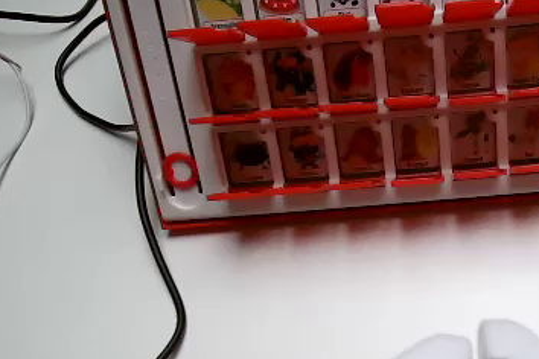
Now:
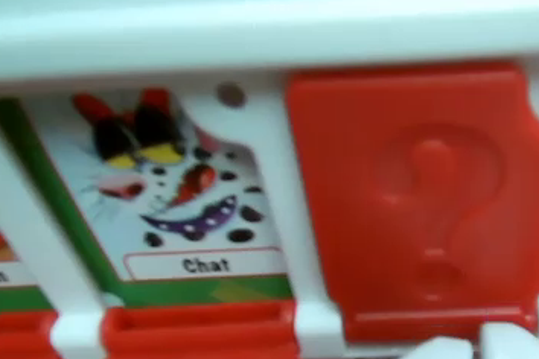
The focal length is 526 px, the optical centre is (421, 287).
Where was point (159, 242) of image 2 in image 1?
[334, 5]
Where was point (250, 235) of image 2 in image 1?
[357, 2]
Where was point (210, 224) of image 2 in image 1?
out of view
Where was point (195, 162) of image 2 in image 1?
out of view
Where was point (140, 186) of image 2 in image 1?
out of view
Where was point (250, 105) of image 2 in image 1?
out of view
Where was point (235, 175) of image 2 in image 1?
out of view
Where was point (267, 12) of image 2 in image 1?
out of view
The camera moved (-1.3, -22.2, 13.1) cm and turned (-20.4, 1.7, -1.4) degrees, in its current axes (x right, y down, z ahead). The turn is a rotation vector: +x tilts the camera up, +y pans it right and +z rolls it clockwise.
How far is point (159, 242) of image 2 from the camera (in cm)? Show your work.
Match in image 1: (334, 5)
Lens distortion: small
Without the rotation = (334, 5) rotated by (20.4, -1.7, 1.4) degrees = (298, -316)
Disparity in y = -316 − 242 = -558 px
Pixels from centre = -316 − 287 = -603 px
Depth = (focal length × move down − pixels from centre × move ahead) / disparity = (526 × (-22.2) − (-603) × 13.1) / (-558) = (-11677.2 − (-7899.3)) / (-558) = -3777.9 / (-558) = 6.8 cm
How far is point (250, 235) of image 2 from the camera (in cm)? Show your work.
Match in image 1: (357, 2)
Lens distortion: small
Without the rotation = (357, 2) rotated by (20.4, -1.7, 1.4) degrees = (329, -320)
Disparity in y = -320 − 235 = -555 px
Pixels from centre = -320 − 287 = -607 px
Depth = (focal length × move down − pixels from centre × move ahead) / disparity = (526 × (-22.2) − (-607) × 13.1) / (-555) = (-11677.2 − (-7951.7)) / (-555) = -3725.5 / (-555) = 6.7 cm
